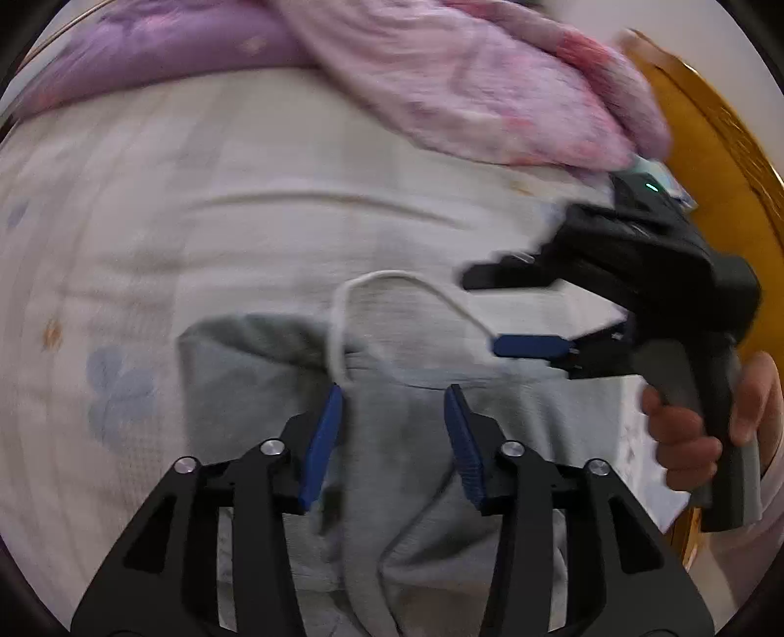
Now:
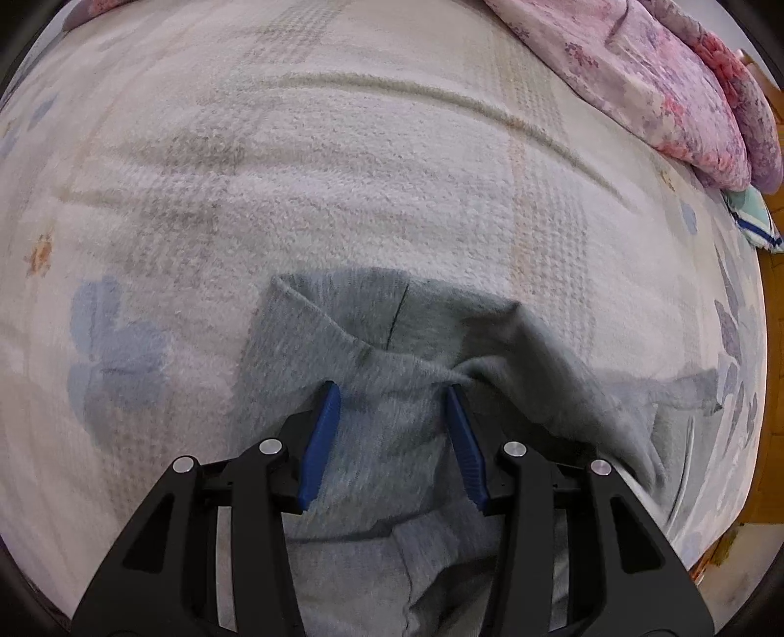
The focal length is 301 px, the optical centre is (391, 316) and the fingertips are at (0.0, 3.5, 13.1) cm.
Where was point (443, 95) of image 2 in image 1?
[299, 193]
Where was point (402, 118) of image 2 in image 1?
[271, 220]
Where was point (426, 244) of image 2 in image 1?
[287, 299]
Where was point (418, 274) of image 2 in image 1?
[285, 316]
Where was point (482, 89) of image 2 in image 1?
[328, 177]
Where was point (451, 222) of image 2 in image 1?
[302, 283]
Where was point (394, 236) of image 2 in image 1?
[268, 299]
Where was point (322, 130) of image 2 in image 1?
[223, 239]
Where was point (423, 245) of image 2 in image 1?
[285, 300]
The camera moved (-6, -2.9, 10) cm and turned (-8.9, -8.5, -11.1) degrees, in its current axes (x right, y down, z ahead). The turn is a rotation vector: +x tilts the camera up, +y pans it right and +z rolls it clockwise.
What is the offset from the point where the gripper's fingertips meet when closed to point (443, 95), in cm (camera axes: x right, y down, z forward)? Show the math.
Match in image 1: (299, 193)
Lens distortion: too large to triangulate
Estimated depth ≈ 16.4 cm
Right of the camera ≈ 3.6 cm
Down from the camera ≈ -15.2 cm
Offset = (right, down, depth) − fingertips = (3.6, -15.2, 16.4) − (0.0, 3.5, 13.1) = (3.6, -18.7, 3.3) cm
If I closed now, would that point be between the fingertips? no
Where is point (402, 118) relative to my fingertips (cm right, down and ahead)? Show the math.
Match in image 1: (271, 220)
Lens distortion: too large to triangulate
Estimated depth ≈ 15.4 cm
Right of the camera ≈ 0.6 cm
Down from the camera ≈ -12.0 cm
Offset = (right, down, depth) − fingertips = (0.6, -12.0, 15.4) − (0.0, 3.5, 13.1) = (0.6, -15.5, 2.3) cm
If I closed now, would that point be between the fingertips? no
